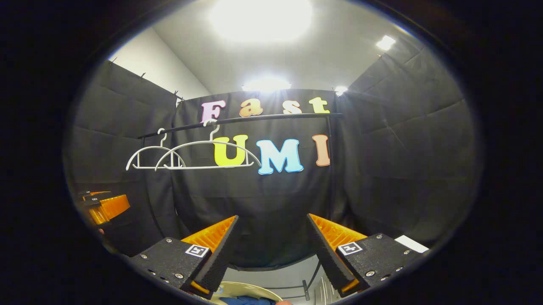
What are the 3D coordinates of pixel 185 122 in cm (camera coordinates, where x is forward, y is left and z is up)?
(113.6, 89.0, 38.2)

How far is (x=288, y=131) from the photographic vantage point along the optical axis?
1.107 meters

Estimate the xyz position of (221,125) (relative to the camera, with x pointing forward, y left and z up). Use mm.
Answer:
(1152, 470, 313)

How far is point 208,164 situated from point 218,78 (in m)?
2.338

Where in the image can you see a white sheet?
[409,243]

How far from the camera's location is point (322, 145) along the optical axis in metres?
1.047

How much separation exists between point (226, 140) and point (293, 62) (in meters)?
2.137

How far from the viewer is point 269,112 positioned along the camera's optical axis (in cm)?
119.5

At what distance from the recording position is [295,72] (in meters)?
2.203

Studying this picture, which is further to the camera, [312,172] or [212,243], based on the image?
[312,172]

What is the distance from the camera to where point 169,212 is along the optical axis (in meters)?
0.795

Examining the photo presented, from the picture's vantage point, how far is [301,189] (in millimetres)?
930

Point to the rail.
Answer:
(275, 116)

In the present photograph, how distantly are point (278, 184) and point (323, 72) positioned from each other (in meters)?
2.677

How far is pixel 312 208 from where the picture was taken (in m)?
0.907

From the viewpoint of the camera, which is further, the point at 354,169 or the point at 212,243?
the point at 354,169

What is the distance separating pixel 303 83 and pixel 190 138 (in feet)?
8.677

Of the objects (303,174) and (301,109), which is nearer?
(303,174)

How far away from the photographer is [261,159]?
3.288ft
